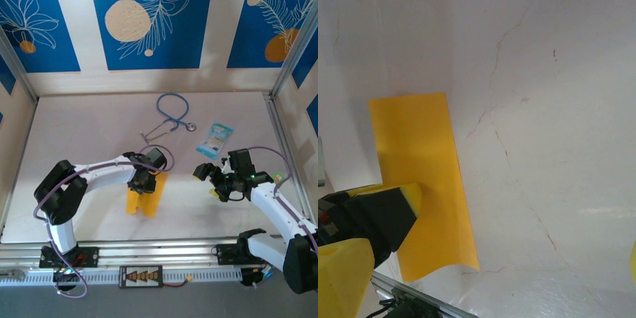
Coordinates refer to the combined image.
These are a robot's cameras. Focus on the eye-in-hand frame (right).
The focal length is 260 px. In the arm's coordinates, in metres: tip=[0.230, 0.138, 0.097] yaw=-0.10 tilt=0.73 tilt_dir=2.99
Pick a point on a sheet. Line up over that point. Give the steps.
Sheet: pixel (420, 159)
Where the gripper would land: (600, 170)
Error right in the picture ~ -0.183 m
Error up in the picture ~ -0.046 m, ignoring height (the point only appears above the landing spot because of the viewpoint)
Picture right, in the arm's axes = (cos(yaw), sin(yaw)) = (cos(-0.10), sin(-0.10)) = (0.995, -0.100)
Picture up, in the arm's axes = (-sin(yaw), cos(yaw)) = (0.100, 0.995)
Move = error right * picture right + error up * picture up = -0.183 * (0.995, -0.100) + (-0.046) * (0.100, 0.995) = (-0.187, -0.027) m
Goal = tip + move = (0.230, 0.138) + (-0.187, -0.027) = (0.043, 0.111) m
Distance to move = sqrt((-0.187)**2 + (-0.027)**2) = 0.189 m
Lined up to begin with (within 0.02 m)? 0.189 >= 0.02, so no
